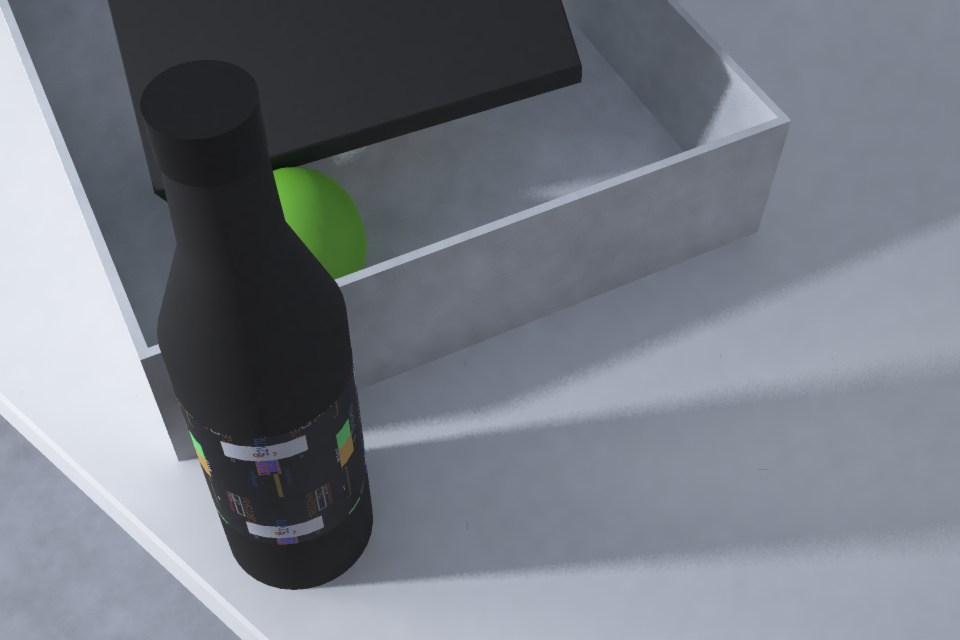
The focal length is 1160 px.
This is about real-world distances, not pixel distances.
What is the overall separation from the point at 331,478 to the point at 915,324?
297 millimetres

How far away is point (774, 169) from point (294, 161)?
22.3cm

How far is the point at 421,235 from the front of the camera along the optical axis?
1.876 feet

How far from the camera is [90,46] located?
2.151 ft

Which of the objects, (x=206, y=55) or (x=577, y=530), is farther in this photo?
(x=206, y=55)

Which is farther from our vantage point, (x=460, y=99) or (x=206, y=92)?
(x=460, y=99)

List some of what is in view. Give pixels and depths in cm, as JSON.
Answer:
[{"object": "bottle", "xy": [255, 338], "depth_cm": 34.0}]

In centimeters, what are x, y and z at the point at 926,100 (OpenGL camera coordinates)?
(24.7, 12.2, -64.1)

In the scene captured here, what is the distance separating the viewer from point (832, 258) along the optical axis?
57.0 cm

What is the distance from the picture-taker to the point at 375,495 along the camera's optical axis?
48.7 cm

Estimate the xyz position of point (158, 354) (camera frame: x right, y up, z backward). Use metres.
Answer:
(-0.122, -0.013, -0.439)

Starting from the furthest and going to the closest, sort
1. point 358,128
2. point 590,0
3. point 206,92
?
1. point 590,0
2. point 358,128
3. point 206,92

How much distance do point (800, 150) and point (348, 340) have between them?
33.4 centimetres

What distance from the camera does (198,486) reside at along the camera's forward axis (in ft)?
1.603

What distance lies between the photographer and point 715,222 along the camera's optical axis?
55.5 centimetres

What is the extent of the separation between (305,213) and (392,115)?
59 mm

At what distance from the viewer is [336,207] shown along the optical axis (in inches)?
19.81

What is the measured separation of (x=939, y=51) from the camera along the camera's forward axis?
2.186 ft
